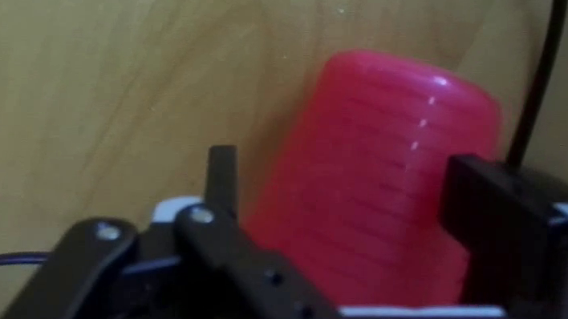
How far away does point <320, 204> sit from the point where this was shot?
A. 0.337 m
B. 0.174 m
B.

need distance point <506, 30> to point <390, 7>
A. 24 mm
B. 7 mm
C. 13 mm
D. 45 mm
D.

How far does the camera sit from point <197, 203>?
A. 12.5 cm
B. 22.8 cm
A.

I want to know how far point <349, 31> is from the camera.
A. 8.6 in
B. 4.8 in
A.

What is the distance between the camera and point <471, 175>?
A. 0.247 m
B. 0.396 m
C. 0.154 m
C.

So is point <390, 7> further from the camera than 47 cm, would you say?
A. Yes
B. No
B.

